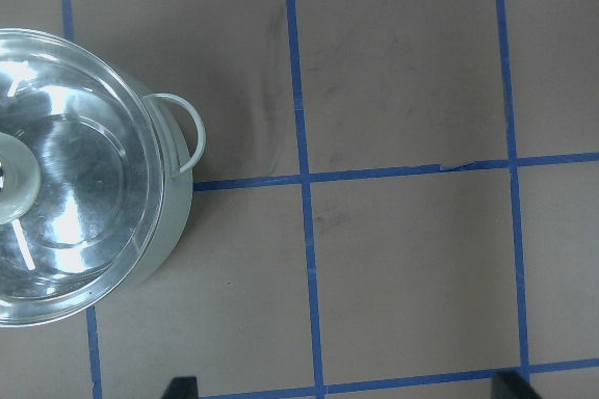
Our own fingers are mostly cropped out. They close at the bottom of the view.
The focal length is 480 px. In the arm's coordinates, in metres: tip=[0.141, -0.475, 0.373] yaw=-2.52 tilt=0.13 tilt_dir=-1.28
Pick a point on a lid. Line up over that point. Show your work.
Lid: at (75, 198)
Going straight down, the gripper lands at: (303, 269)
Gap right in the picture ≈ -0.230 m
Gap up in the picture ≈ 0.079 m
Picture right, in the arm's axes = (cos(yaw), sin(yaw)) = (cos(-2.52), sin(-2.52)) = (-0.813, -0.582)
Picture up, in the arm's axes = (-sin(yaw), cos(yaw)) = (0.582, -0.813)
Move = gap right * picture right + gap up * picture up = -0.230 * (-0.813, -0.582) + 0.079 * (0.582, -0.813) = (0.233, 0.070) m
New position = tip + move = (0.141, -0.475) + (0.233, 0.070) = (0.374, -0.405) m
Distance to move = sqrt(0.233^2 + 0.070^2) = 0.243 m
Lined up already (within 0.02 m)? 0.243 >= 0.02, so no
